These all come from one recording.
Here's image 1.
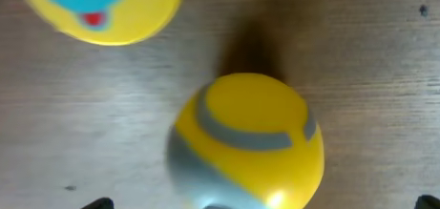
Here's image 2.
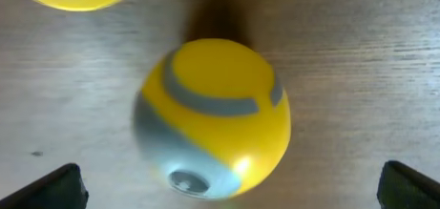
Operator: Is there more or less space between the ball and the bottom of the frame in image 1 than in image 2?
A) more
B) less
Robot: B
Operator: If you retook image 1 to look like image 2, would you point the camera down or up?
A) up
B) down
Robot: B
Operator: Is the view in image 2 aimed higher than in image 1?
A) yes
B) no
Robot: B
